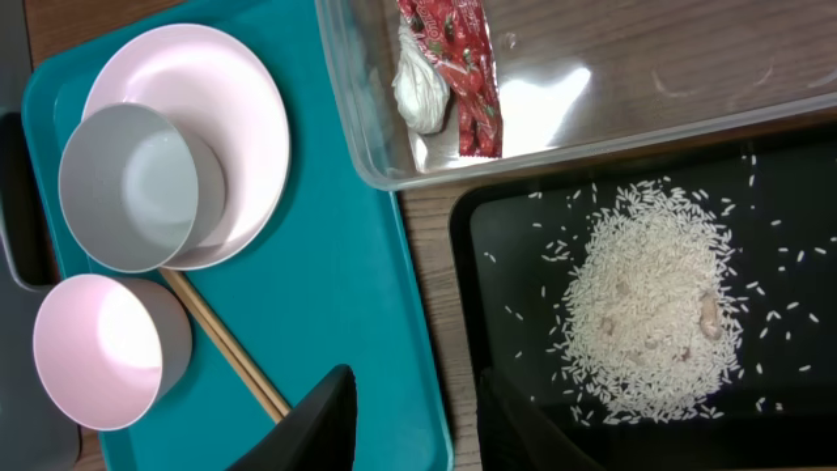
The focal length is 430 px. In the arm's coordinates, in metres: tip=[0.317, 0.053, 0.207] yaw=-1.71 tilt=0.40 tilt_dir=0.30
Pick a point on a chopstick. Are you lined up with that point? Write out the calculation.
Chopstick: at (259, 386)
Where the gripper would land: (469, 264)
Offset right in the image ~ -0.166 m
Offset up in the image ~ -0.103 m
Image right, in the arm's axes = (cos(yaw), sin(yaw)) = (cos(-1.71), sin(-1.71)) = (-0.139, -0.990)
Image up, in the arm's axes = (-sin(yaw), cos(yaw)) = (0.990, -0.139)
Move = offset right * image right + offset up * image up = -0.166 * (-0.139, -0.990) + (-0.103) * (0.990, -0.139) = (-0.079, 0.179) m
Goal = tip + move = (0.317, 0.053) + (-0.079, 0.179) = (0.238, 0.232) m
Length of the move = sqrt((-0.079)**2 + 0.179**2) = 0.196 m
Lined up (within 0.02 m)? 0.196 >= 0.02, so no
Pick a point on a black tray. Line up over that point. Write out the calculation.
Black tray: at (768, 438)
Where the gripper would land: (469, 264)
Offset right in the image ~ 0.187 m
Offset up in the image ~ -0.103 m
Image right, in the arm's axes = (cos(yaw), sin(yaw)) = (cos(-1.71), sin(-1.71)) = (-0.139, -0.990)
Image up, in the arm's axes = (-sin(yaw), cos(yaw)) = (0.990, -0.139)
Move = offset right * image right + offset up * image up = 0.187 * (-0.139, -0.990) + (-0.103) * (0.990, -0.139) = (-0.128, -0.171) m
Goal = tip + move = (0.317, 0.053) + (-0.128, -0.171) = (0.189, -0.118) m
Length of the move = sqrt((-0.128)**2 + (-0.171)**2) = 0.214 m
Lined up before moving (within 0.02 m)? 0.214 >= 0.02, so no
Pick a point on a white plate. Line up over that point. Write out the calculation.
White plate: at (185, 71)
Where the gripper would land: (469, 264)
Offset right in the image ~ -0.227 m
Offset up in the image ~ 0.148 m
Image right, in the arm's axes = (cos(yaw), sin(yaw)) = (cos(-1.71), sin(-1.71)) = (-0.139, -0.990)
Image up, in the arm's axes = (-sin(yaw), cos(yaw)) = (0.990, -0.139)
Move = offset right * image right + offset up * image up = -0.227 * (-0.139, -0.990) + 0.148 * (0.990, -0.139) = (0.178, 0.204) m
Goal = tip + move = (0.317, 0.053) + (0.178, 0.204) = (0.495, 0.257) m
Length of the move = sqrt(0.178**2 + 0.204**2) = 0.271 m
Lined up before moving (within 0.02 m)? 0.271 >= 0.02, so no
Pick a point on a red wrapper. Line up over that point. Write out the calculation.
Red wrapper: at (449, 26)
Where the gripper would land: (469, 264)
Offset right in the image ~ -0.013 m
Offset up in the image ~ 0.154 m
Image right, in the arm's axes = (cos(yaw), sin(yaw)) = (cos(-1.71), sin(-1.71)) = (-0.139, -0.990)
Image up, in the arm's axes = (-sin(yaw), cos(yaw)) = (0.990, -0.139)
Move = offset right * image right + offset up * image up = -0.013 * (-0.139, -0.990) + 0.154 * (0.990, -0.139) = (0.154, -0.009) m
Goal = tip + move = (0.317, 0.053) + (0.154, -0.009) = (0.471, 0.044) m
Length of the move = sqrt(0.154**2 + (-0.009)**2) = 0.154 m
Lined up before moving (within 0.02 m)? 0.154 >= 0.02, so no
